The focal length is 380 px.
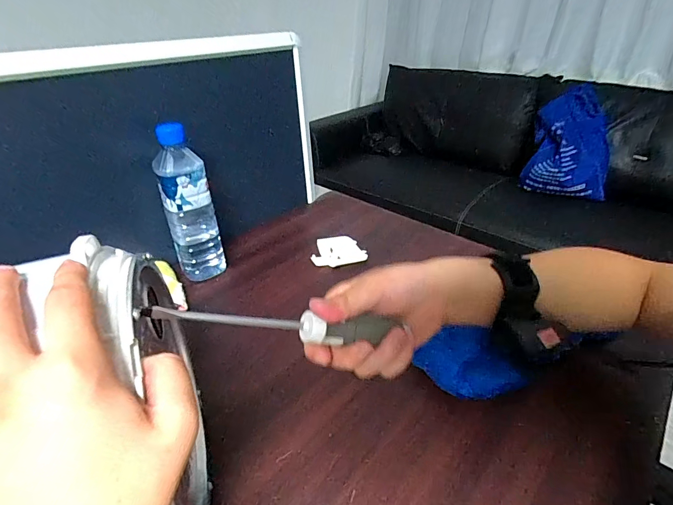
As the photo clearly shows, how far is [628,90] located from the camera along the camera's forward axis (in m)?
1.490

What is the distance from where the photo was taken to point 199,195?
49.5cm

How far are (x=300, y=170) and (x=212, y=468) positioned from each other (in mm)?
499

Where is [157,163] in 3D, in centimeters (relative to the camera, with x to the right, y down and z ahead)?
(-22.7, -11.3, 47.7)

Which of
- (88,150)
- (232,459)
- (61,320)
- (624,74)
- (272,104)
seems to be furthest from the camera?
(624,74)

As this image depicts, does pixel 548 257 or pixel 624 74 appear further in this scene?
pixel 624 74

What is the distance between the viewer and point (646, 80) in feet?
5.156

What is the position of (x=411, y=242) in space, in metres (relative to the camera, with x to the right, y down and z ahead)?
(0.125, -0.016, 0.628)

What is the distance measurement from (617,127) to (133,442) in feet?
6.070

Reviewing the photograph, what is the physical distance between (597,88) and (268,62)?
5.089 feet

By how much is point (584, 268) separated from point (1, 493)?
1.369ft

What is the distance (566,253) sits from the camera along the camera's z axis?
0.358 m

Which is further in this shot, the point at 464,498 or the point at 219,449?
the point at 219,449

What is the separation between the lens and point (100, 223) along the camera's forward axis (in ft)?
1.662

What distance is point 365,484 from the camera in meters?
0.311

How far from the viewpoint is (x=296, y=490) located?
0.311 metres

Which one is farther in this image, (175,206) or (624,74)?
(624,74)

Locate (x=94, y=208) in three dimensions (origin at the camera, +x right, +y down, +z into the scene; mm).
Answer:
(-320, -58, 497)

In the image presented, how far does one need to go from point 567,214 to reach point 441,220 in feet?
1.649

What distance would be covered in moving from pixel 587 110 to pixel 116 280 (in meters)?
1.767

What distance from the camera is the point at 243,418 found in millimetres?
363

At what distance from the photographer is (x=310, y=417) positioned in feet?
1.191

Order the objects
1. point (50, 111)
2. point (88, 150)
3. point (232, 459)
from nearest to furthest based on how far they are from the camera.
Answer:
point (232, 459)
point (50, 111)
point (88, 150)
